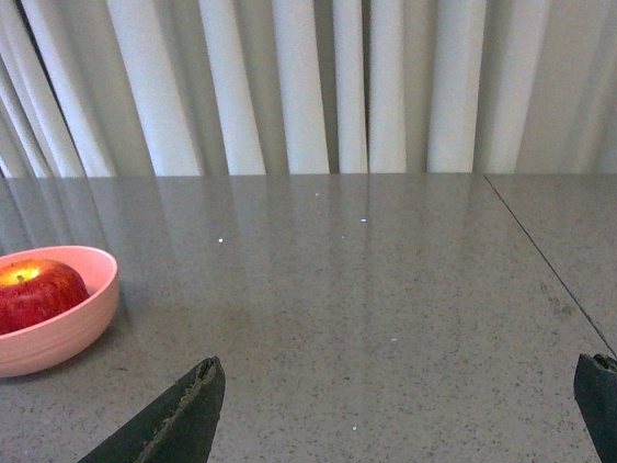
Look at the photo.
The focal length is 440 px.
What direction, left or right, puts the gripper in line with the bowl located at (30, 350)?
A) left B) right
A) left
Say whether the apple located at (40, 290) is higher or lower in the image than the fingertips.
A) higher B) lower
A) higher
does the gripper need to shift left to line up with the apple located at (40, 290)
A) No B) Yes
B) Yes
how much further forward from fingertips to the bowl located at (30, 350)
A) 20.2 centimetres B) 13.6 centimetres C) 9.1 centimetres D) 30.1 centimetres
B) 13.6 centimetres
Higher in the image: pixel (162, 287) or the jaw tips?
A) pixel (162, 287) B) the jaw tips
A) pixel (162, 287)
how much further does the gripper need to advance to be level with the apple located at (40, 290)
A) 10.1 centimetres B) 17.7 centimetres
B) 17.7 centimetres
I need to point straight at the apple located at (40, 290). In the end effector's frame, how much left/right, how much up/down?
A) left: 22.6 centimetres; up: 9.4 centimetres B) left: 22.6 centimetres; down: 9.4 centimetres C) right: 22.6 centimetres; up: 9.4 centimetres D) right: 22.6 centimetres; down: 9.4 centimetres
B) left: 22.6 centimetres; down: 9.4 centimetres
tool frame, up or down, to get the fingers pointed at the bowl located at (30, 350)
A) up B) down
B) down
